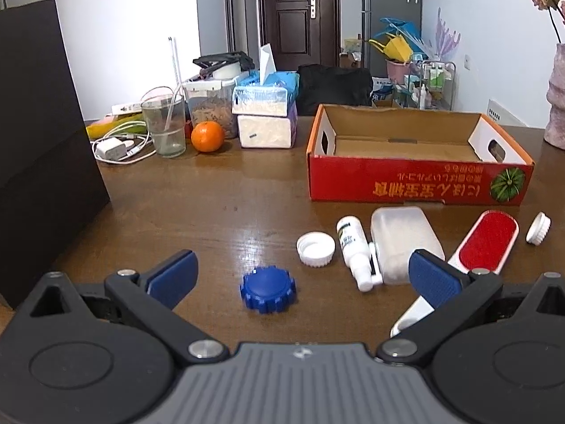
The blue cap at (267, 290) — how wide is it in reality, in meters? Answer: It's about 0.053 meters across.
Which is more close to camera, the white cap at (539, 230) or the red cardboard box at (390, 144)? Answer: That would be the white cap.
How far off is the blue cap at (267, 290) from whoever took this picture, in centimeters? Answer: Looks like 29.7 centimeters.
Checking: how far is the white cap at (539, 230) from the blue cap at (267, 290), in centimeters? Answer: The distance is about 32.6 centimeters.
